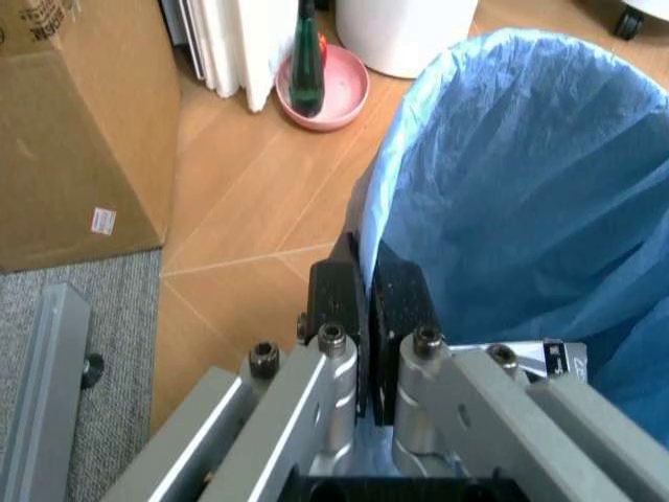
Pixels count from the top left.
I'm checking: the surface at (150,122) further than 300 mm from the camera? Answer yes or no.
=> yes
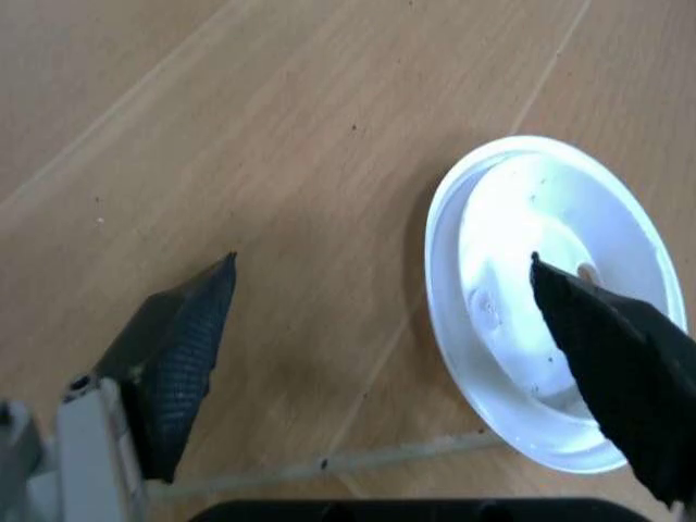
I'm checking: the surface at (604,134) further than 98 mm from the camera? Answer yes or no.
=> yes
